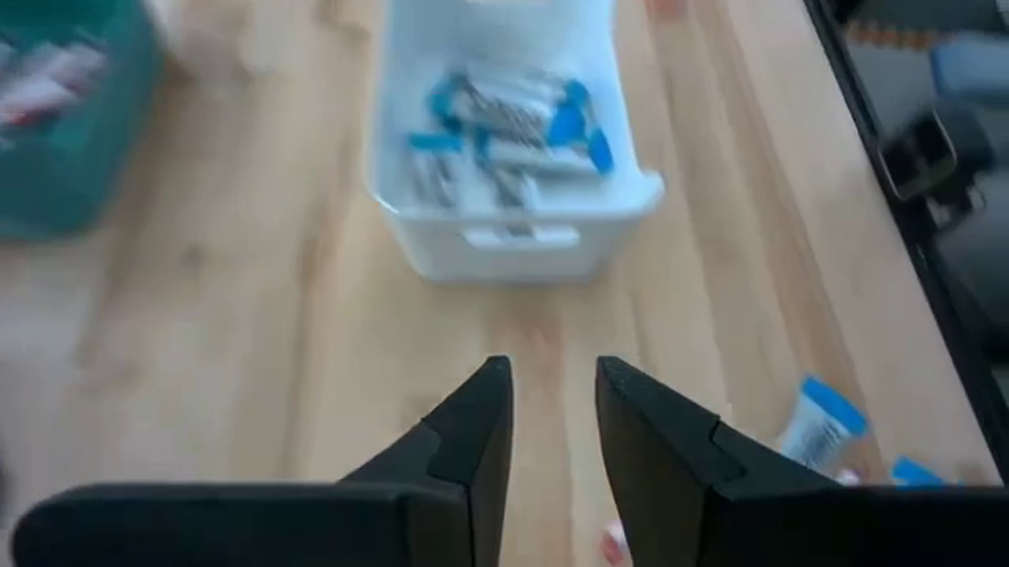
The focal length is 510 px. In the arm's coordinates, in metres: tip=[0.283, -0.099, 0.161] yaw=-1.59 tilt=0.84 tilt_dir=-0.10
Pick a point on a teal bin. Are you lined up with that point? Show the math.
Teal bin: at (65, 155)
Spot straight below the gripper: (503, 481)
Error right in the image ≈ -0.233 m
Error up in the image ≈ 0.152 m
Image right, in the arm's axes = (cos(yaw), sin(yaw)) = (cos(-1.59), sin(-1.59)) = (-0.019, -1.000)
Image up, in the arm's axes = (-sin(yaw), cos(yaw)) = (1.000, -0.019)
Move = error right · image right + error up · image up = -0.233 · (-0.019, -1.000) + 0.152 · (1.000, -0.019) = (0.156, 0.230) m
New position = tip + move = (0.283, -0.099) + (0.156, 0.230) = (0.439, 0.131) m
Distance to move = √(0.156² + 0.230²) = 0.278 m
Lined up (within 0.02 m)? 0.278 ≥ 0.02, so no
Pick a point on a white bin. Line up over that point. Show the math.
White bin: at (541, 33)
Spot straight below the gripper: (503, 481)
Error right in the image ≈ 0.024 m
Error up in the image ≈ 0.287 m
Image right, in the arm's axes = (cos(yaw), sin(yaw)) = (cos(-1.59), sin(-1.59)) = (-0.019, -1.000)
Image up, in the arm's axes = (-sin(yaw), cos(yaw)) = (1.000, -0.019)
Move = error right · image right + error up · image up = 0.024 · (-0.019, -1.000) + 0.287 · (1.000, -0.019) = (0.287, -0.029) m
New position = tip + move = (0.283, -0.099) + (0.287, -0.029) = (0.570, -0.128) m
Distance to move = √(0.287² + (-0.029)²) = 0.288 m
Already lined up (within 0.02 m)? 0.288 ≥ 0.02, so no
